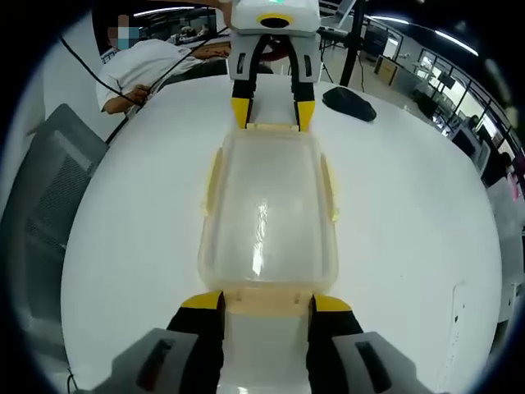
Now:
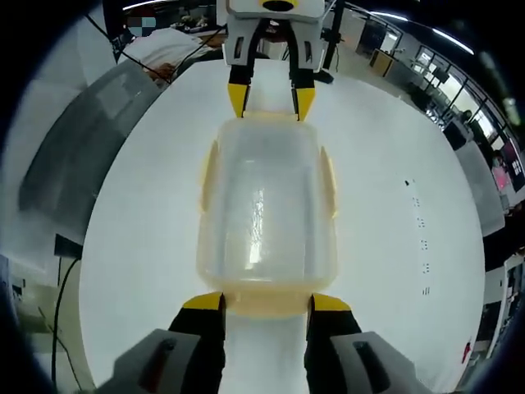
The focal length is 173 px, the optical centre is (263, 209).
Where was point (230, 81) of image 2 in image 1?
moved
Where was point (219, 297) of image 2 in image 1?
on the gripper
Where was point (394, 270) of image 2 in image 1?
out of view
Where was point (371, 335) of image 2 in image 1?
on the gripper
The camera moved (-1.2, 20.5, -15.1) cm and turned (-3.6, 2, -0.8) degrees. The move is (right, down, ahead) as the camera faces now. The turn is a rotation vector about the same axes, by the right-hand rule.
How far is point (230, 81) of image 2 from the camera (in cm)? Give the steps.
In image 1: it moved, so can't triangulate
Depth by eye ≈ 14.5 cm
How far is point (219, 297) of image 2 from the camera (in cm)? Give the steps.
In image 1: it moves with the camera, so can't triangulate
Depth by eye ≈ 9.6 cm
